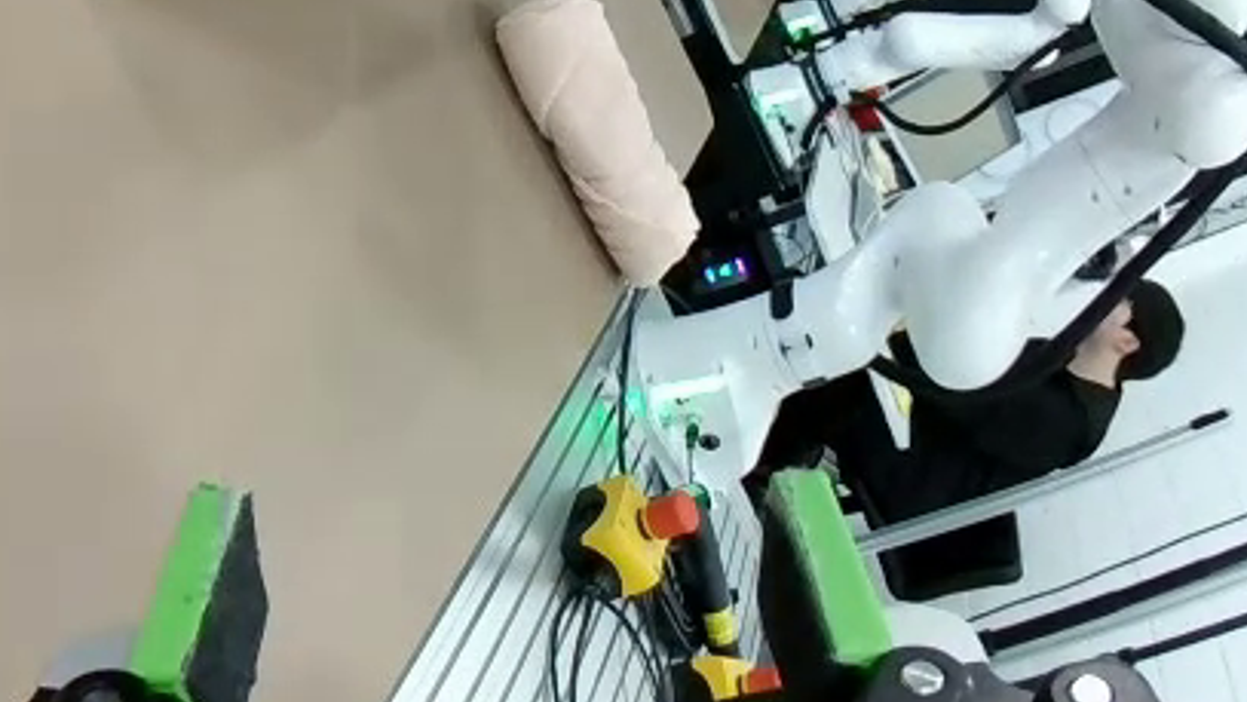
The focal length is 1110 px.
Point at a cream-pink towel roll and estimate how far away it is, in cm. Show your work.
Position in the image: (556, 41)
Edges: (538, 2), (663, 275)
Size in pixels = √((663 - 538)² + (275 - 2)²) = 300 px
Actual size ≈ 21.3 cm
Distance = focal length · actual size / size in pixels = 1110 · 21.3 / 300 = 78.8 cm
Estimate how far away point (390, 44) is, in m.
0.639
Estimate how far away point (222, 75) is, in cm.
48.9
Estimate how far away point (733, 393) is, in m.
1.110
